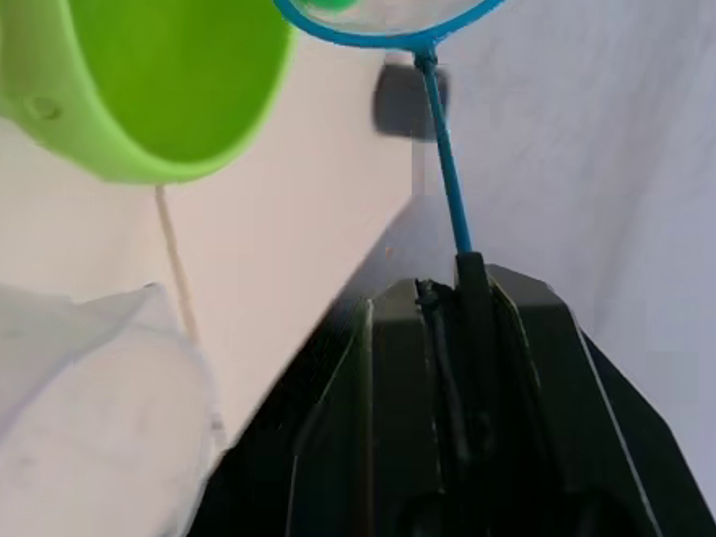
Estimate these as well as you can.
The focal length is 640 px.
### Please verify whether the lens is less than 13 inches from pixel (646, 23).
no

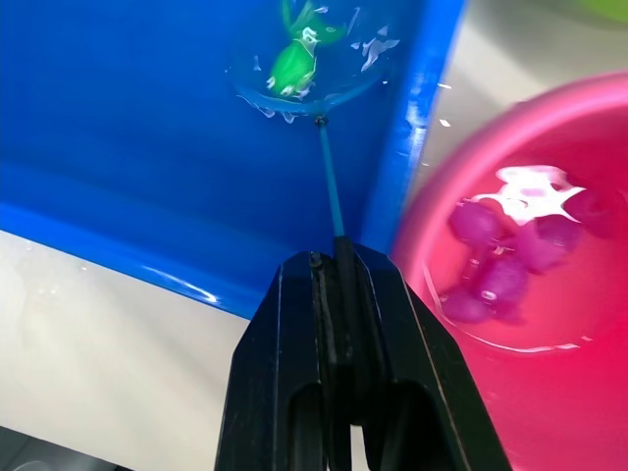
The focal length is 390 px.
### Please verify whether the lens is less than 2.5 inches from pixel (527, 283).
no

